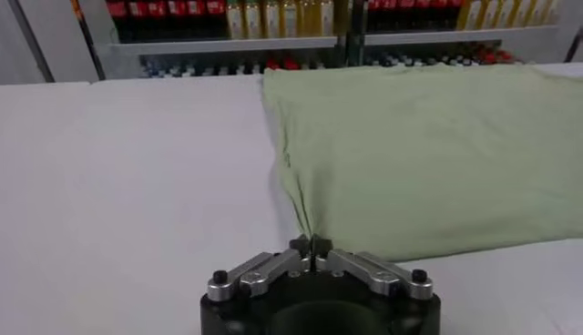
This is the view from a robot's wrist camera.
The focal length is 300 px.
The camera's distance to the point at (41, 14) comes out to 62.1 inches.
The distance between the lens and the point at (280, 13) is 45.8 inches.
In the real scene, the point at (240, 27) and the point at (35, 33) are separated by 51.4 inches, point to point.
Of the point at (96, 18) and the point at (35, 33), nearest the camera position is the point at (96, 18).
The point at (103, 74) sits 44.5 inches from the camera.
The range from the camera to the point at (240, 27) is 45.7 inches.
